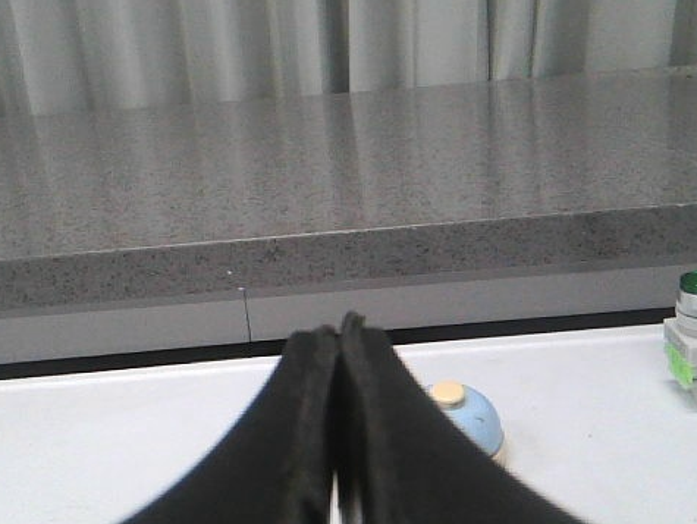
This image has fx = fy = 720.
Operator: What distance is there between the bell at (476, 419) and the surface at (234, 263)? Measure in m.
Robot: 0.209 m
Operator: Which one is more in the foreground, the surface at (690, 341) or the surface at (520, 502)?
Robot: the surface at (520, 502)
Operator: What's the camera depth reading for the bell at (476, 419)? Measure in m.
Robot: 0.409 m
Operator: Depth reading at the surface at (236, 50)? Measure in m.
Robot: 1.090 m
Operator: Along the viewing direction, how far away is the surface at (678, 385)? Measure in m.
Robot: 0.482 m
Operator: Say the depth of the surface at (580, 313). Measure in m.
Robot: 0.556 m
Operator: Tell me if the surface at (234, 263) is nearer to the camera than 0.75 m.
Robot: yep
